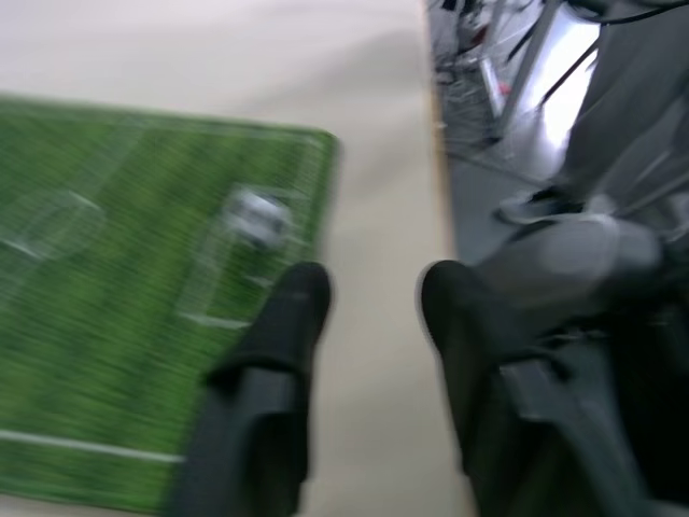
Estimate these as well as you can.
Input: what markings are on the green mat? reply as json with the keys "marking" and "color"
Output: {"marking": "soccer field lines", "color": "white"}
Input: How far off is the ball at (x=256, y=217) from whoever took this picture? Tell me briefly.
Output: The ball at (x=256, y=217) sits about 18 cm away.
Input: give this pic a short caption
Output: robot gripper over a tabletop soccer pitch
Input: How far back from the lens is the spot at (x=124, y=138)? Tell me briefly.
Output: Estimated at 21 cm.
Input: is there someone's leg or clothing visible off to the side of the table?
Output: yes, someone in grey clothing seems to be sitting on the right.
